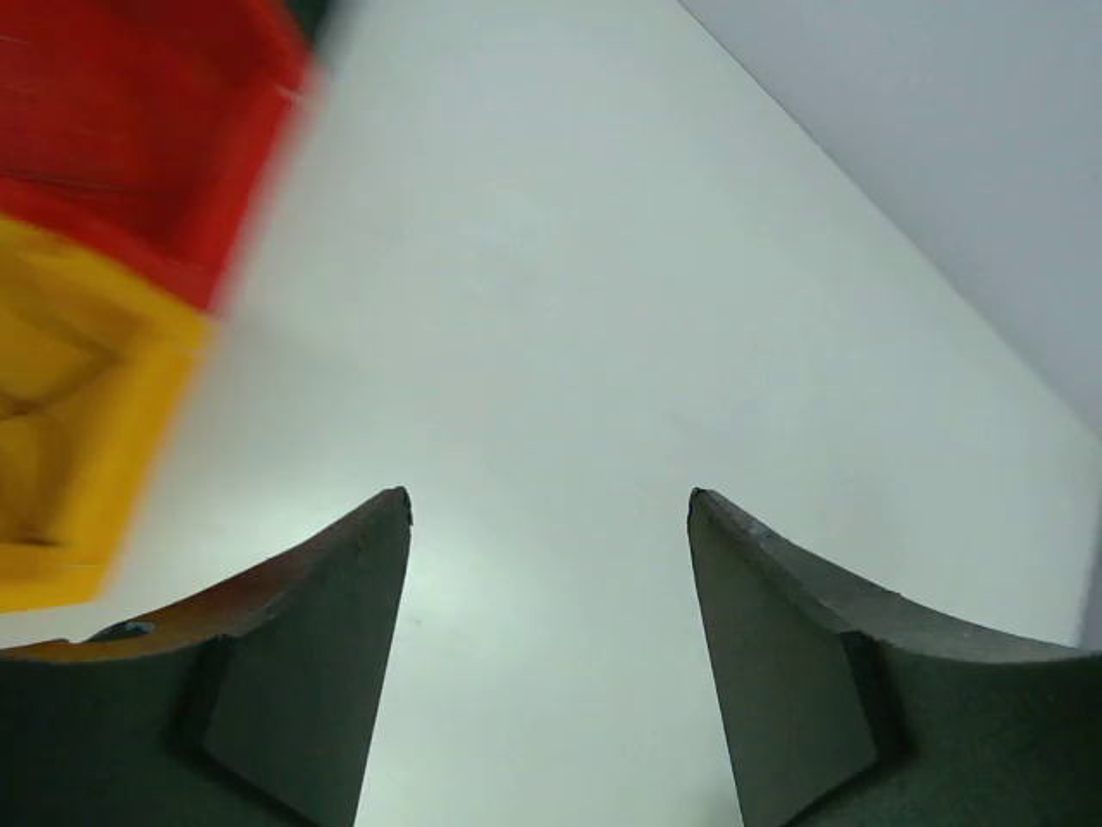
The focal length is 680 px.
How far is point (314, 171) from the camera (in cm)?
33.0
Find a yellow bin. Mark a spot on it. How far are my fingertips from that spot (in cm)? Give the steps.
Where the fingertips would meet: pixel (548, 502), depth: about 14.9 cm
Yellow bin: pixel (100, 348), depth: about 25.3 cm
Forward = object depth - fingertip depth = 25.3 - 14.9 = 10.4 cm
Right of the fingertips: about -17.1 cm
Down from the fingertips: about -4.6 cm
Straight-line distance = sqrt(forward^2 + right^2 + down^2) = sqrt(10.4^2 + (-17.1)^2 + (-4.6)^2) = 20.5 cm
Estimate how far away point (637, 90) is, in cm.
43.8
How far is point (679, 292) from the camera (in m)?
0.46
